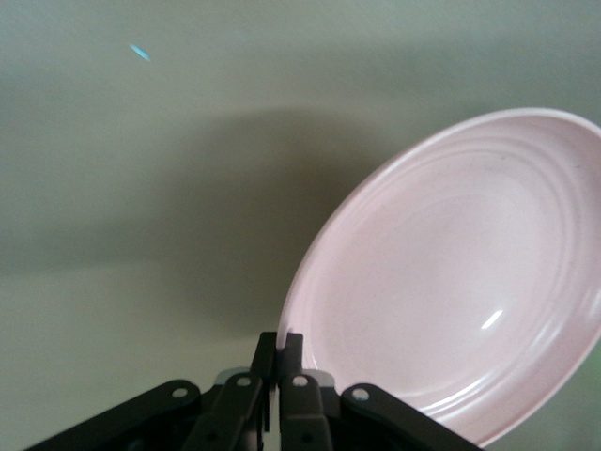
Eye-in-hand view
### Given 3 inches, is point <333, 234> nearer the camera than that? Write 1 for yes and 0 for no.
0

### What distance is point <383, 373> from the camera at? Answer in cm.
18.9 centimeters

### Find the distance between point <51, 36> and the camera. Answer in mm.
213 millimeters

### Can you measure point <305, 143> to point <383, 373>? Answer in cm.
16.7 centimeters

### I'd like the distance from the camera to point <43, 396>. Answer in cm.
33.0 centimeters

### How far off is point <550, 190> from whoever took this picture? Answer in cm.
16.2 centimeters

